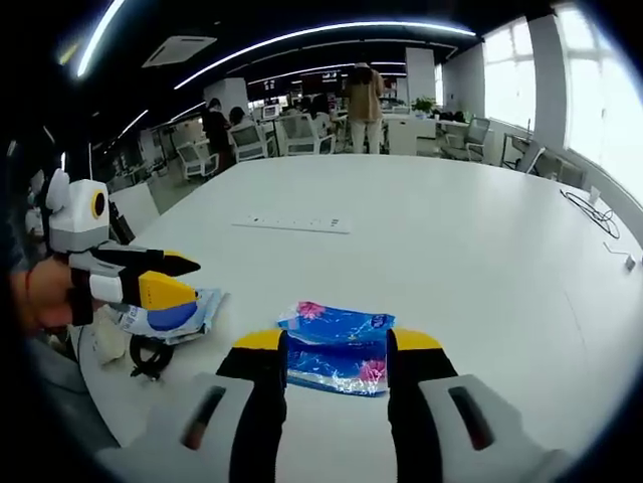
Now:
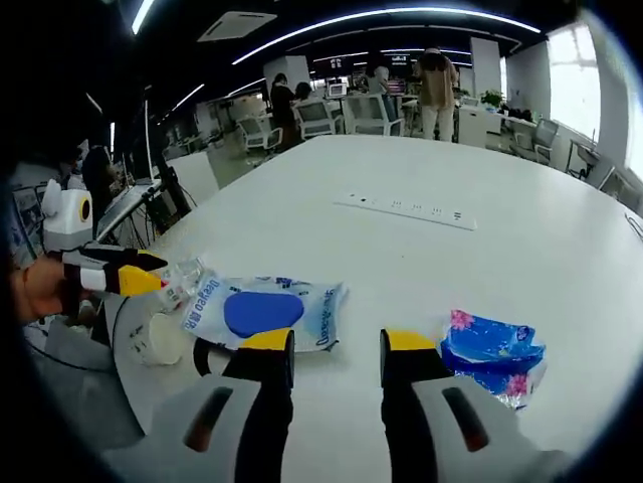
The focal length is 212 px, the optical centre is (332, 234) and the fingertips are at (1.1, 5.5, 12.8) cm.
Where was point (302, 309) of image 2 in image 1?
[195, 309]
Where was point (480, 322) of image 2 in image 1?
[331, 312]
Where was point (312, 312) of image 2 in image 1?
[201, 310]
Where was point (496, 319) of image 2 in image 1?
[351, 309]
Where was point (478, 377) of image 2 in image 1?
[323, 359]
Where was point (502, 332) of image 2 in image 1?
[354, 320]
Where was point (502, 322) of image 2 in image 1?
[357, 311]
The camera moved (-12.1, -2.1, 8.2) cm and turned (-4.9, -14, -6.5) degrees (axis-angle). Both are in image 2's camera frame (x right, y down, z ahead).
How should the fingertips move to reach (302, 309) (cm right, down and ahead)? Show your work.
Match in image 1: (195, 309)
Lens distortion: too large to triangulate
Depth by eye: about 24.7 cm
Right of the camera: about -3.7 cm
Down from the camera: about 9.1 cm
From the fingertips = (right, down, depth) - fingertips = (-3.7, 9.1, 24.7) - (1.1, 5.5, 12.8) = (-4.8, 3.6, 11.9) cm
Between the fingers? no
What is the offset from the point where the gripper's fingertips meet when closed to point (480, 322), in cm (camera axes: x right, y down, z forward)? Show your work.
Match in image 1: (331, 312)
Lens distortion: too large to triangulate
Depth by eye: about 19.0 cm
Right of the camera: about 17.5 cm
Down from the camera: about 10.4 cm
From the fingertips = (right, down, depth) - fingertips = (17.5, 10.4, 19.0) - (1.1, 5.5, 12.8) = (16.4, 4.9, 6.2) cm
Between the fingers? no
